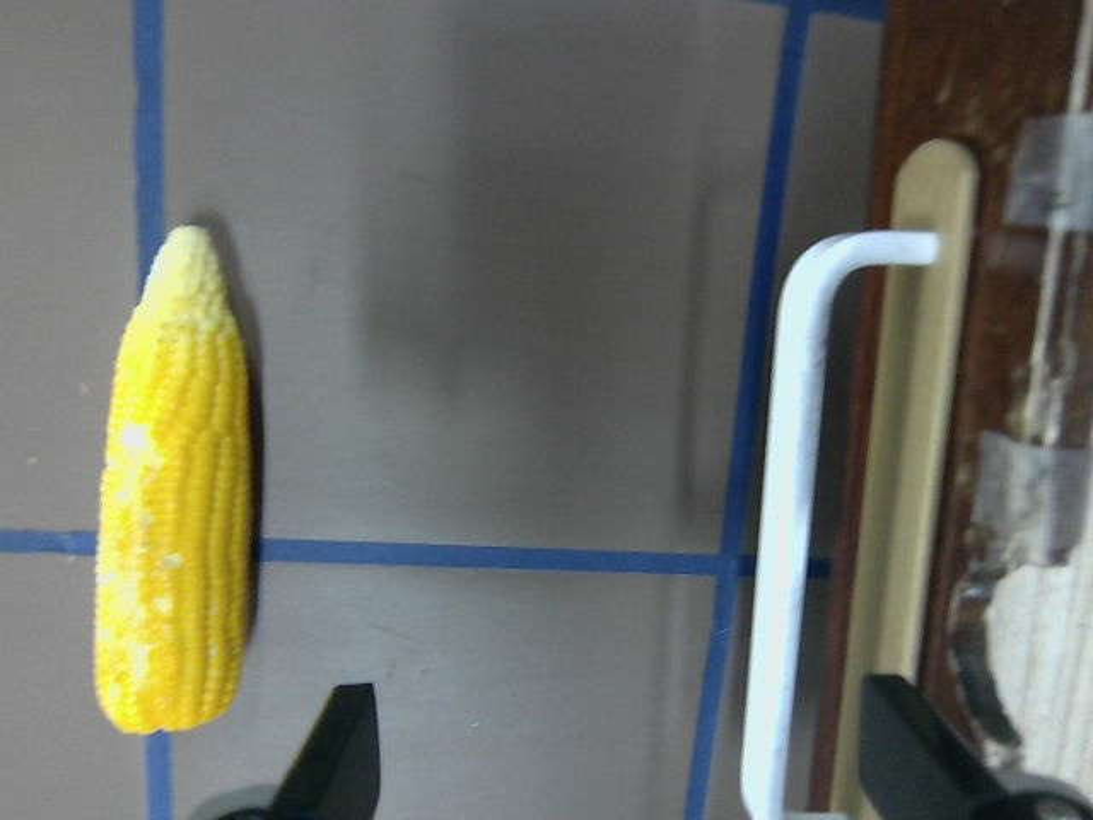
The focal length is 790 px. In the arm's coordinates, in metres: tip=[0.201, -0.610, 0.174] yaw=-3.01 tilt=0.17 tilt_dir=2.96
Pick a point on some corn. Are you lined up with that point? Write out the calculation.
Corn: at (169, 515)
Going straight down, the gripper lands at: (513, 480)
Error right in the image ≈ -0.124 m
Error up in the image ≈ 0.006 m (measured parallel to the ground, though from here the point appears below the landing spot)
Image right, in the arm's axes = (cos(yaw), sin(yaw)) = (cos(-3.01), sin(-3.01)) = (-0.991, -0.131)
Image up, in the arm's axes = (-sin(yaw), cos(yaw)) = (0.131, -0.991)
Move = error right * image right + error up * image up = -0.124 * (-0.991, -0.131) + 0.006 * (0.131, -0.991) = (0.124, 0.010) m
New position = tip + move = (0.201, -0.610) + (0.124, 0.010) = (0.325, -0.600) m
Length of the move = sqrt(0.124^2 + 0.010^2) = 0.124 m
Lined up (within 0.02 m)? 0.124 >= 0.02, so no
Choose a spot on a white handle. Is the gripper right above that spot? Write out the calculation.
White handle: at (794, 515)
Going straight down, the gripper lands at: (513, 480)
Error right in the image ≈ 0.053 m
Error up in the image ≈ 0.025 m (measured parallel to the ground, though from here the point appears below the landing spot)
Image right, in the arm's axes = (cos(yaw), sin(yaw)) = (cos(-3.01), sin(-3.01)) = (-0.991, -0.131)
Image up, in the arm's axes = (-sin(yaw), cos(yaw)) = (0.131, -0.991)
Move = error right * image right + error up * image up = 0.053 * (-0.991, -0.131) + 0.025 * (0.131, -0.991) = (-0.049, -0.032) m
New position = tip + move = (0.201, -0.610) + (-0.049, -0.032) = (0.152, -0.642) m
Length of the move = sqrt((-0.049)^2 + (-0.032)^2) = 0.059 m
Lined up (within 0.02 m)? 0.059 >= 0.02, so no
